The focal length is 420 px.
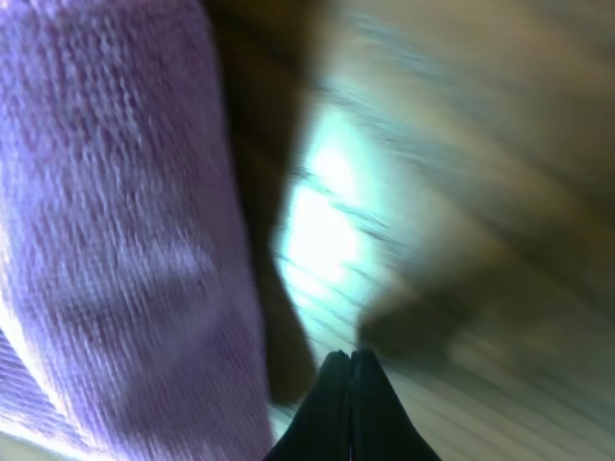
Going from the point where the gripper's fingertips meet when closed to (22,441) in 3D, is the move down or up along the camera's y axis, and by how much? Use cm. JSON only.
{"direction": "down", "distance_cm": 7.0}

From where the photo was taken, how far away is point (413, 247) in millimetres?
83

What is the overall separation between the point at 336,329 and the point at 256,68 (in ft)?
0.20

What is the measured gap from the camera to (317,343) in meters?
0.11

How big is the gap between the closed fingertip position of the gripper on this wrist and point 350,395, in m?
0.02

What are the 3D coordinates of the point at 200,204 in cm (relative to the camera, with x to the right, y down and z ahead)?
(-2.2, -0.5, 8.8)

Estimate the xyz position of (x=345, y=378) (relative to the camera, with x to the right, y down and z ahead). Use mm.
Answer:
(7, 28, 78)

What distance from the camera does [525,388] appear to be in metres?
0.09

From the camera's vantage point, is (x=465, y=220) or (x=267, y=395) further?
(x=267, y=395)

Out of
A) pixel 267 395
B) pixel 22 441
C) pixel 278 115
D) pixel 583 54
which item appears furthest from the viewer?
pixel 22 441

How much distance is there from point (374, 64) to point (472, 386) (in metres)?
0.07

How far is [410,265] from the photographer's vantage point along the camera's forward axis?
85 mm

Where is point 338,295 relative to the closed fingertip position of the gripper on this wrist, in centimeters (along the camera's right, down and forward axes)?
(-0.1, -1.9, 0.2)

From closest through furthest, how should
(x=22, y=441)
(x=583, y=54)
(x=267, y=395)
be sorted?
(x=583, y=54)
(x=267, y=395)
(x=22, y=441)

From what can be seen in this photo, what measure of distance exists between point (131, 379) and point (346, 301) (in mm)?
54

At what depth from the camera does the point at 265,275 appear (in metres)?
0.10

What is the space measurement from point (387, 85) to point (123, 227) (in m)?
0.06

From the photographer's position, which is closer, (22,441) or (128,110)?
(128,110)

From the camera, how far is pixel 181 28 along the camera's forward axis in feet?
0.25

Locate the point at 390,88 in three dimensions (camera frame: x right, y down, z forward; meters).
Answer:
(0.015, -0.025, 0.073)

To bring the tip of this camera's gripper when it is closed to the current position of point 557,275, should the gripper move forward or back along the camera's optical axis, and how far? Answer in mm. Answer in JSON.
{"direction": "back", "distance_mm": 22}

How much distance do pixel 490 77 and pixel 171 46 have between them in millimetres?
55

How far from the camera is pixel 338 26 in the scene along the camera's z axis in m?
0.07

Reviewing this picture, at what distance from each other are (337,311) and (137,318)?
44 mm

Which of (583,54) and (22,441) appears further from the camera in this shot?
(22,441)

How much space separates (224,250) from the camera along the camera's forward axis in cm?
9.5

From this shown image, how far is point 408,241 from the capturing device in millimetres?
83
